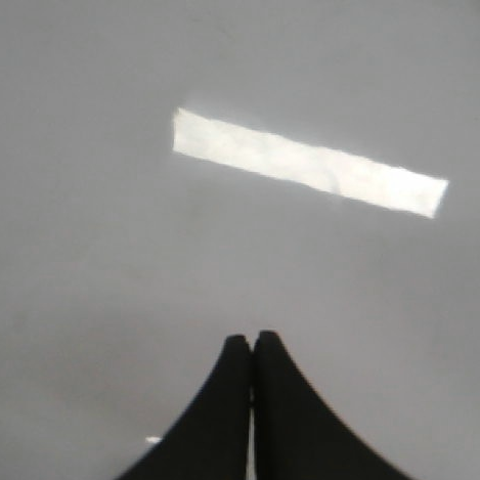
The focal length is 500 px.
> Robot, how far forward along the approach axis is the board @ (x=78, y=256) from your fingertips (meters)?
Roughly 0.086 m.
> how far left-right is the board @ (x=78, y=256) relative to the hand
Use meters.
Left 0.070 m.
